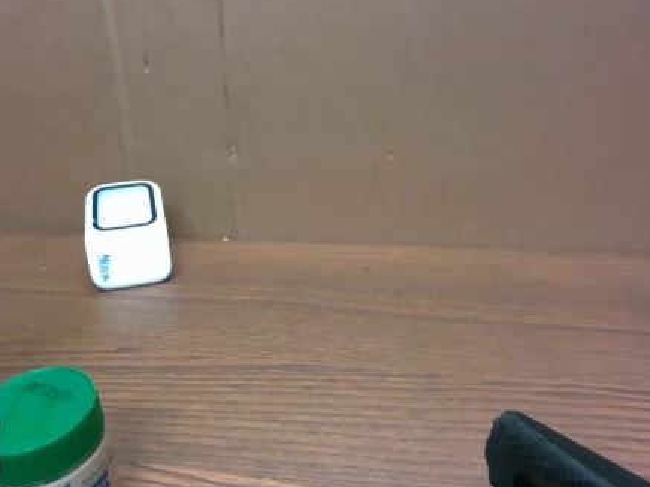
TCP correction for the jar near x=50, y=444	Left by 10.1 centimetres; down by 10.9 centimetres.
